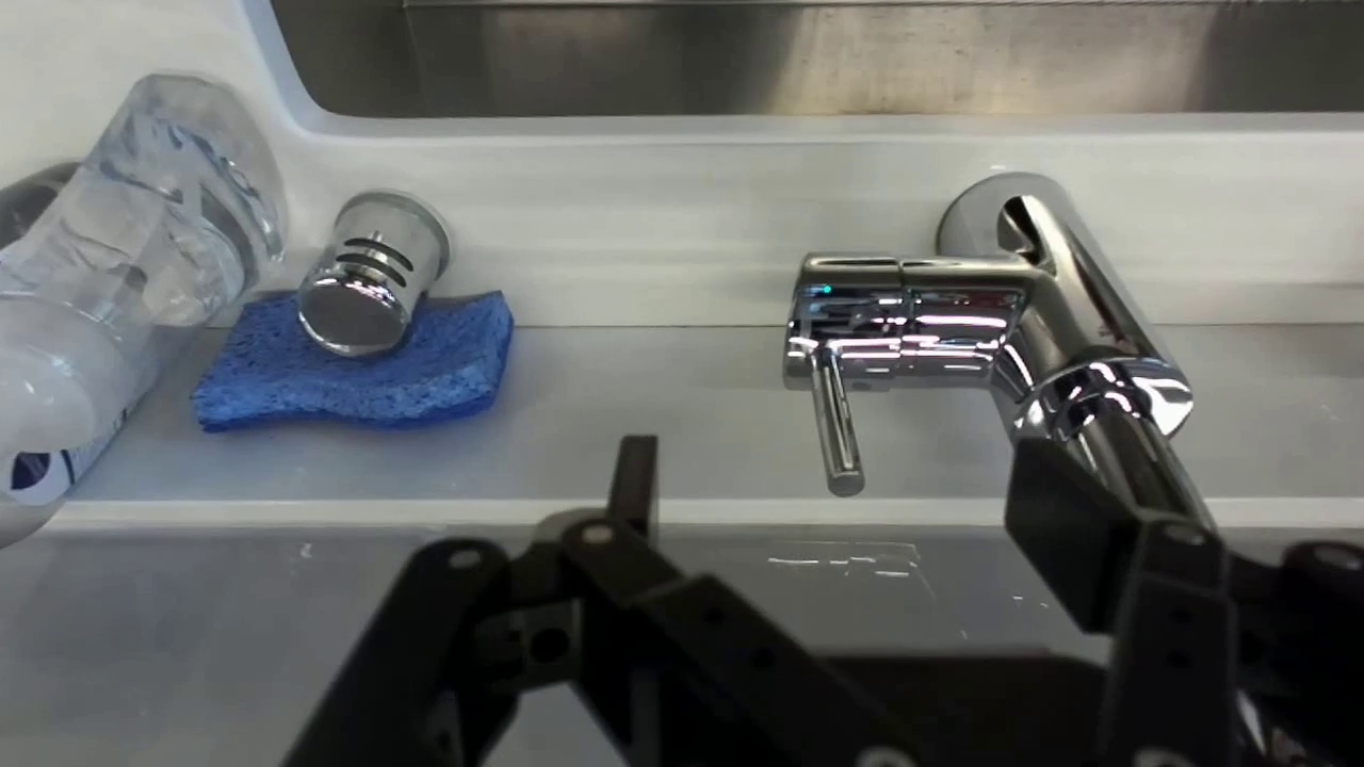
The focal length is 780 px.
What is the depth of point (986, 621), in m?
0.264
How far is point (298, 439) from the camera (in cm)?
30.4
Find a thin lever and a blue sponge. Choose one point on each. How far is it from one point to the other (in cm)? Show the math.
Thin lever: at (826, 376), depth ≈ 25.3 cm
Blue sponge: at (272, 381), depth ≈ 29.6 cm
Difference in the image plane ≈ 20.2 cm
Depth difference = 29.6 - 25.3 = 4.3 cm
Straight-line distance = √(difference in the image plane² + depth difference²) = √(20.2² + 4.3²) = 20.7 cm
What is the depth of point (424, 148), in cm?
29.9
